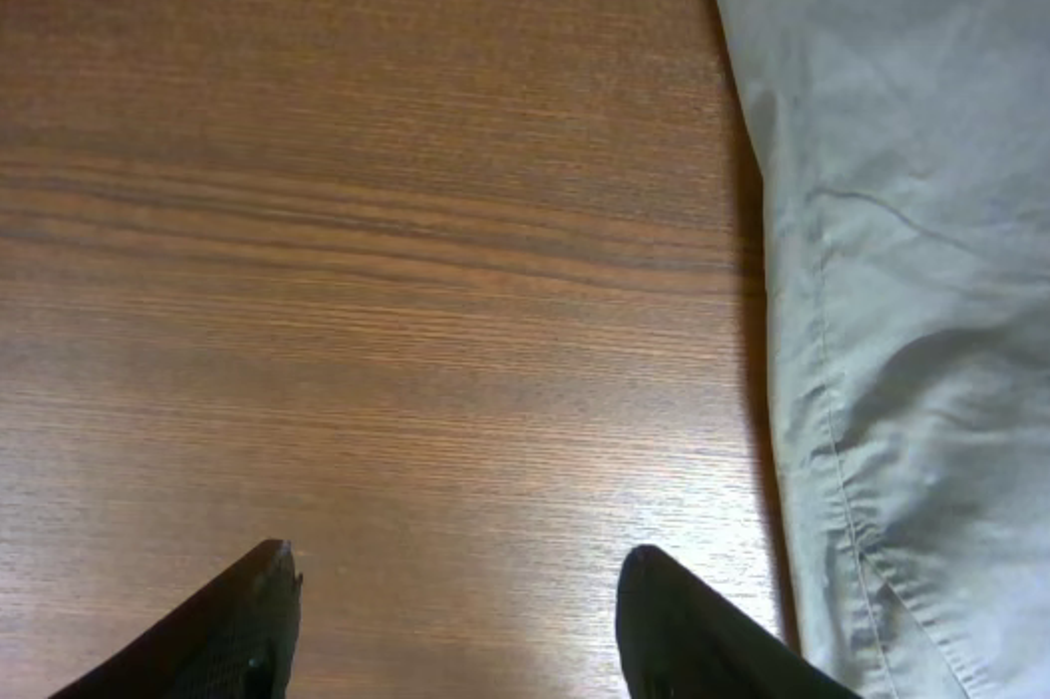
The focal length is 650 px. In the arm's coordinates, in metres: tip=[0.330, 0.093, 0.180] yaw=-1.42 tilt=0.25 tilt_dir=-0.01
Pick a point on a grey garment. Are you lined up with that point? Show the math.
Grey garment: pixel (921, 82)
Where the gripper would land: (440, 337)
Offset right in the picture ≈ 0.194 m
Offset up in the picture ≈ 0.107 m
Picture right, in the arm's axes = (cos(yaw), sin(yaw)) = (cos(-1.42), sin(-1.42)) = (0.150, -0.989)
Picture up, in the arm's axes = (-sin(yaw), cos(yaw)) = (0.989, 0.150)
Move = offset right × picture right + offset up × picture up = 0.194 × (0.150, -0.989) + 0.107 × (0.989, 0.150) = (0.135, -0.176) m
Target = tip + move = (0.330, 0.093) + (0.135, -0.176) = (0.465, -0.083) m
Distance to move = √(0.135² + (-0.176)²) = 0.222 m
Lined up (within 0.02 m)? 0.222 ≥ 0.02, so no
